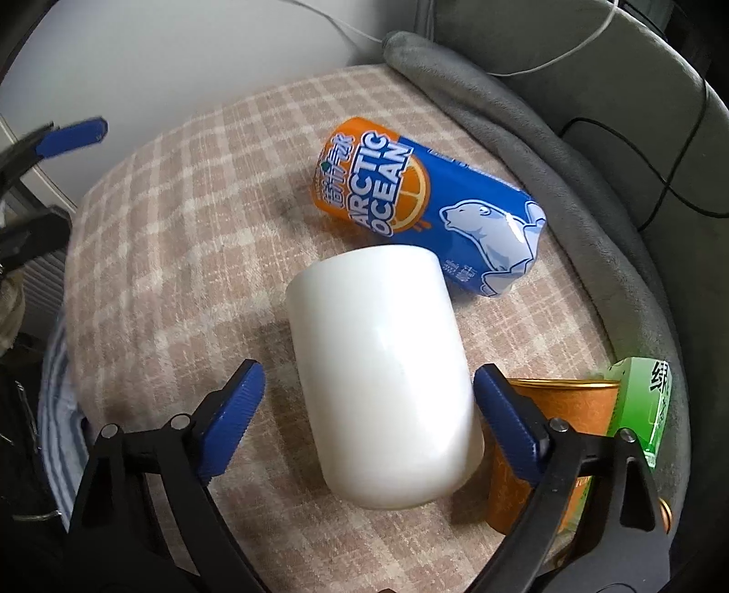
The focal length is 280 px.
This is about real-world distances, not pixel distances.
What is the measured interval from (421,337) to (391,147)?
9.7 centimetres

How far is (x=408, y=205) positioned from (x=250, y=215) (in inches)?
4.51

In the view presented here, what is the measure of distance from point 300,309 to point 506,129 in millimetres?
229

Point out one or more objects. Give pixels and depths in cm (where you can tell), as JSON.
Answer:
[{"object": "green carton", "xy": [643, 406]}, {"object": "orange cup", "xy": [583, 410], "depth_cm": 8.4}, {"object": "white cup", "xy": [383, 379], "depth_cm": 8.5}]

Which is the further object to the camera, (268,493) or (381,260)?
(268,493)

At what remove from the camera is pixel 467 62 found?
214 mm

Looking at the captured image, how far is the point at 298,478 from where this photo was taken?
12.6 cm

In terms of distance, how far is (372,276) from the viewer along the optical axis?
0.311ft

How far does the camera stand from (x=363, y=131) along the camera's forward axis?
13.3cm

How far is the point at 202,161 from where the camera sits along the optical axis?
7.96 inches

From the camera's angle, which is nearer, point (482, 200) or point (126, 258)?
point (482, 200)

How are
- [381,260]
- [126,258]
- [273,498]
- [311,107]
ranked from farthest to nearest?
[311,107]
[126,258]
[273,498]
[381,260]

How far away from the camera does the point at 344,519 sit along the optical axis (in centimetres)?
11.8

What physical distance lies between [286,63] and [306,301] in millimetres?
363

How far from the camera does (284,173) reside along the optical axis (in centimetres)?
19.7

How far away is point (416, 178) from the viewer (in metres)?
0.127

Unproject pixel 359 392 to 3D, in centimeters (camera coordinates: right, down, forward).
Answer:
(-0.2, 3.3, 8.5)

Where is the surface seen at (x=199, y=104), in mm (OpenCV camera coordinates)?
(-221, -244, 263)
